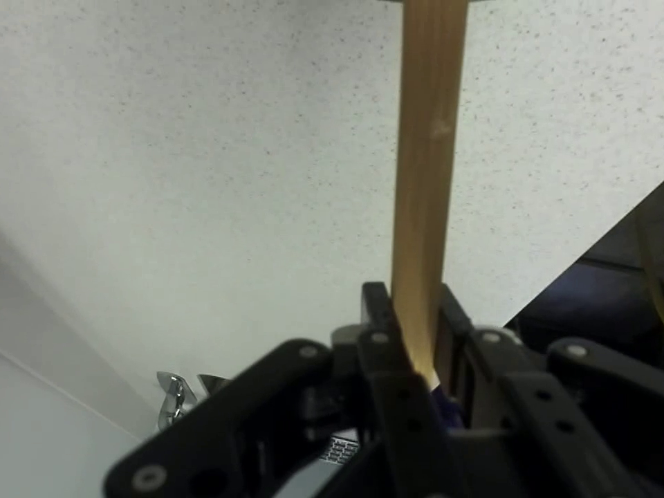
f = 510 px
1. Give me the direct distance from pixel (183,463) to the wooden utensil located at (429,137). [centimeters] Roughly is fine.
9
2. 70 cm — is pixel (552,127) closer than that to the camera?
yep
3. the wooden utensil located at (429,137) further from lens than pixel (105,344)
nope
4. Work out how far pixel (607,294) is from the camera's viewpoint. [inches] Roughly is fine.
70
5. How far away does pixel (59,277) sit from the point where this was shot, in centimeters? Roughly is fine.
64
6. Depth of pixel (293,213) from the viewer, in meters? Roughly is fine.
0.41
